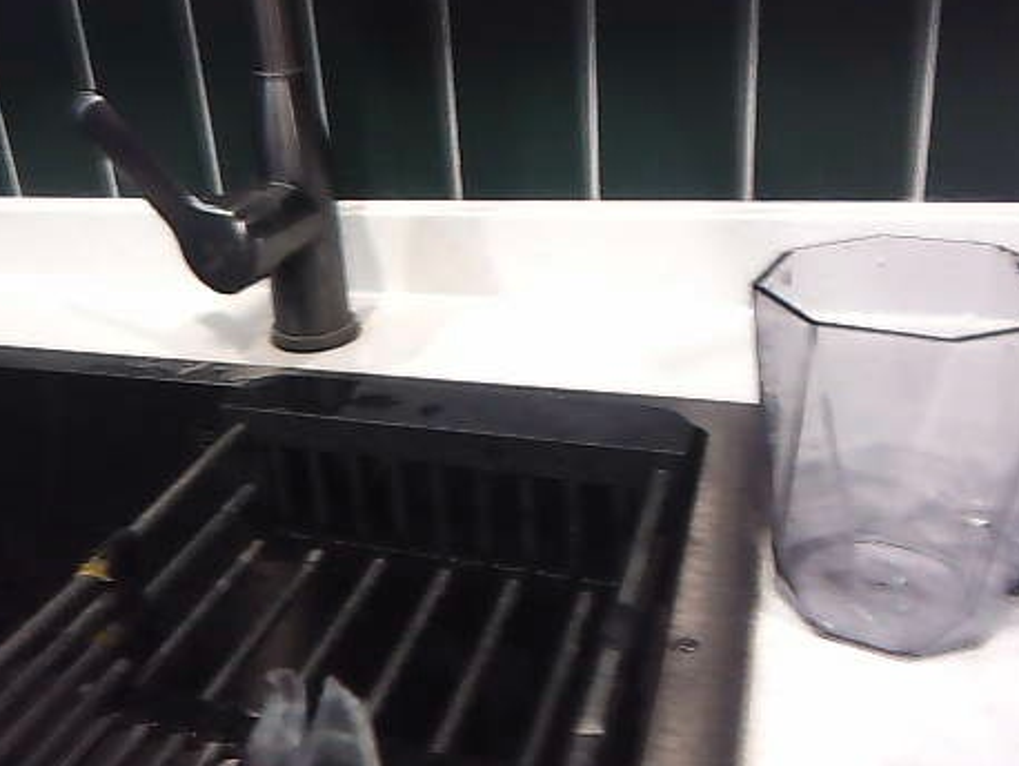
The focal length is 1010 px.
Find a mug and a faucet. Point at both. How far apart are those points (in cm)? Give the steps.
Mug: pixel (913, 439), depth ≈ 25.1 cm
Faucet: pixel (279, 214), depth ≈ 48.2 cm
Gap in the image plane ≈ 20.2 cm
Depth gap = 48.2 - 25.1 = 23.1 cm
Distance = sqrt(gap in the image plane^2 + depth gap^2) = sqrt(20.2^2 + 23.1^2) = 30.7 cm
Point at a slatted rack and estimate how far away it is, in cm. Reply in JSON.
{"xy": [437, 595], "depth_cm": 43.7}
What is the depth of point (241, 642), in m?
0.42
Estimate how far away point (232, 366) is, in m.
0.51
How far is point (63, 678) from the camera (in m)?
0.35
